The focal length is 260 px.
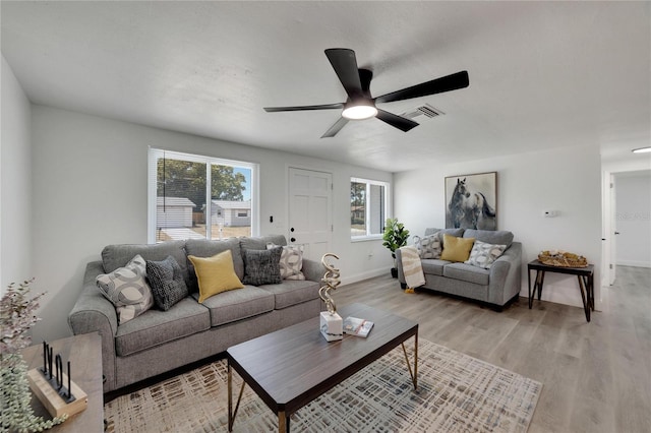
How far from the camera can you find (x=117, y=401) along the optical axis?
1825 mm

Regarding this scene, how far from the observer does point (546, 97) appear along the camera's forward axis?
84.6 inches

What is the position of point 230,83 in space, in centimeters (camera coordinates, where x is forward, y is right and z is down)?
(195, -71, -99)

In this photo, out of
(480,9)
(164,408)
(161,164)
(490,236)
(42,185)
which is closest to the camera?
(480,9)

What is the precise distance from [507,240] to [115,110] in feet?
17.1

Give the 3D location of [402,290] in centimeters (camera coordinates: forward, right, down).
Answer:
(448, 132, 127)

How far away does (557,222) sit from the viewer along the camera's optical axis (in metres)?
3.88

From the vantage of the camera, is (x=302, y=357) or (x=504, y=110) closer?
(x=302, y=357)

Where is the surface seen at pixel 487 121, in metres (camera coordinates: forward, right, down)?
(2.74, 1.71, -1.00)

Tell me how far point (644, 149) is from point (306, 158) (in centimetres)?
487

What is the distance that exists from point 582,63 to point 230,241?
3346 mm

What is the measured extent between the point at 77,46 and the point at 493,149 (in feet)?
15.2

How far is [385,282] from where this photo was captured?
16.4 ft

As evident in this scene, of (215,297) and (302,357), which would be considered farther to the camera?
(215,297)

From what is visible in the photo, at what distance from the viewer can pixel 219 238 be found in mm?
3400

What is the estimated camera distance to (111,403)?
1813 mm

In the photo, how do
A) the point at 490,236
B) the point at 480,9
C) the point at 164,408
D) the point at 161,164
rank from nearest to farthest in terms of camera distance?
1. the point at 480,9
2. the point at 164,408
3. the point at 161,164
4. the point at 490,236

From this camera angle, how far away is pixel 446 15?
1.29 meters

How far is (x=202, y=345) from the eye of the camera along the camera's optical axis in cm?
219

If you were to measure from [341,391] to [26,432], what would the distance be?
1.66 m

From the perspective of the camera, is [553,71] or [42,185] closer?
[553,71]

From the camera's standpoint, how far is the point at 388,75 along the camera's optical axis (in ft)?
6.00

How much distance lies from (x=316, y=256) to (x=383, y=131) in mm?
2375
